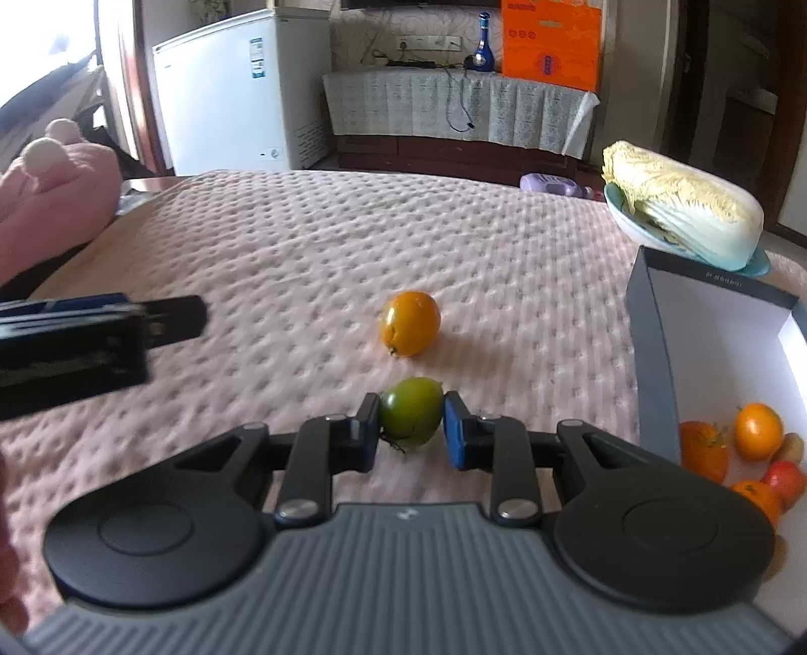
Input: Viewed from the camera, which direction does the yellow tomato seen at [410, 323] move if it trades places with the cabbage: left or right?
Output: right
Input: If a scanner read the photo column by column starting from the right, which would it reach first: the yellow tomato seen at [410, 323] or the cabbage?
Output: the cabbage
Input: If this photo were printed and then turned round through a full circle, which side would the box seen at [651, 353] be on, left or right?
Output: right
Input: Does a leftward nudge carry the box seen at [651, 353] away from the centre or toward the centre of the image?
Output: toward the centre
